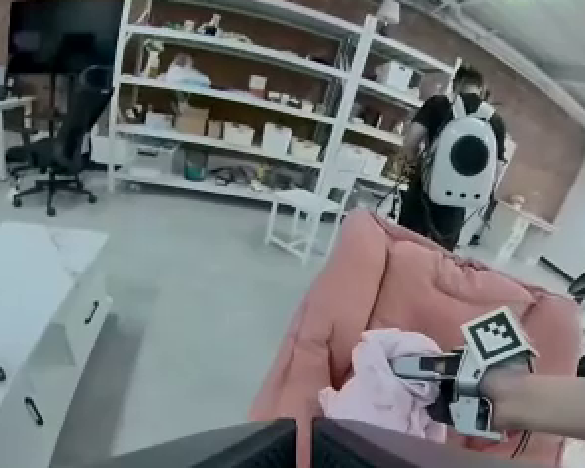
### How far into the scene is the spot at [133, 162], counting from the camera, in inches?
111.1

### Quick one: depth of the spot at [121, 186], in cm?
296.3

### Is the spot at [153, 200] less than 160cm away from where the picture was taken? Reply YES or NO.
NO

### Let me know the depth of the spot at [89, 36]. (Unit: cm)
241.5

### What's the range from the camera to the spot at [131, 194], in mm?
2855

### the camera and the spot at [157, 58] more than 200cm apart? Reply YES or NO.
YES

